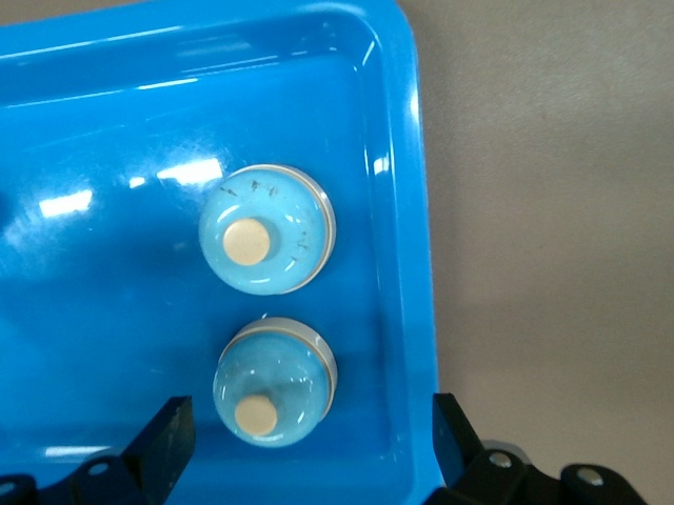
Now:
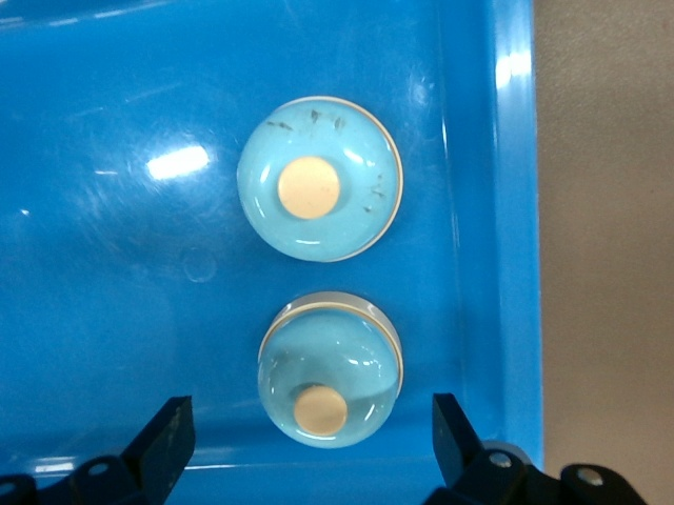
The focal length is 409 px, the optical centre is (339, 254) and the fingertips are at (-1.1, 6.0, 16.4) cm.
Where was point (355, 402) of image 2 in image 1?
[286, 408]
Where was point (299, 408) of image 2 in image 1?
[240, 413]
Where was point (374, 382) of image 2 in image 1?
[302, 393]
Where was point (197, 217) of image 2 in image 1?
[173, 251]
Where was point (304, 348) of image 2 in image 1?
[247, 365]
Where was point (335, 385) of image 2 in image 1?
[269, 395]
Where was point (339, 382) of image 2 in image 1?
[272, 392]
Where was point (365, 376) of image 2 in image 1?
[295, 387]
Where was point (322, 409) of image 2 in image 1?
[257, 414]
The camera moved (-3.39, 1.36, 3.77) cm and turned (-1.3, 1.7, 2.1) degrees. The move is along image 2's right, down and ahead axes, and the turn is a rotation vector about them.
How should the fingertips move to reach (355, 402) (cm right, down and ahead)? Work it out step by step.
Match in image 1: (286, 408)
Lens distortion: small
Corrected for the turn = (286, 408) rotated by (1.3, -1.7, -2.1) degrees = (280, 400)
Parallax in x = 280 - 355 = -75 px
Pixels from centre = 280 - 339 = -59 px
Depth = (focal length * move right - pixels from centre * move ahead) / parallax = (409 * (-3.39) - (-59) * 3.77) / (-75) = (-1386.51 - (-222.43)) / (-75) = -1164.08 / (-75) = 15.5 cm
Right of the camera = (x - centre x) * depth / focal length = (355 - 339) * 15.5 / 409 = 0.6 cm
Down from the camera = (y - centre y) * depth / focal length = (402 - 254) * 15.5 / 409 = 5.6 cm
Offset = (right, down, depth) - fingertips = (0.6, 5.6, 15.5) - (-1.1, 6.0, 16.4) = (1.7, -0.4, -0.9) cm
If I closed now, would that point be between the fingertips? yes
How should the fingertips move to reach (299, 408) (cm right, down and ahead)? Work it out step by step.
Match in image 1: (240, 413)
Lens distortion: small
Corrected for the turn = (240, 413) rotated by (1.3, -1.7, -2.1) degrees = (234, 407)
Parallax in x = 234 - 299 = -65 px
Pixels from centre = 234 - 339 = -105 px
Depth = (focal length * move right - pixels from centre * move ahead) / parallax = (409 * (-3.39) - (-105) * 3.77) / (-65) = (-1386.51 - (-395.85)) / (-65) = -990.66 / (-65) = 15.2 cm
Right of the camera = (x - centre x) * depth / focal length = (299 - 339) * 15.2 / 409 = -1.5 cm
Down from the camera = (y - centre y) * depth / focal length = (408 - 254) * 15.2 / 409 = 5.7 cm
Offset = (right, down, depth) - fingertips = (-1.5, 5.7, 15.2) - (-1.1, 6.0, 16.4) = (-0.4, -0.3, -1.2) cm
If I closed now, would that point be between the fingertips? yes
